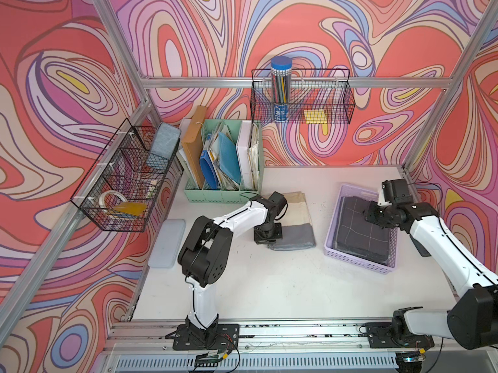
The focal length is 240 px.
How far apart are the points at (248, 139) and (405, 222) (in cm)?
64.2
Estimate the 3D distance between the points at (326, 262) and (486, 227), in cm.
53.8
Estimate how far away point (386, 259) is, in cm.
88.0
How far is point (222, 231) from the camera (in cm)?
51.8
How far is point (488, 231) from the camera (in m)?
0.77
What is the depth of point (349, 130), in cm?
111.1
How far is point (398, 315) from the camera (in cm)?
68.1
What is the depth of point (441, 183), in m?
1.00
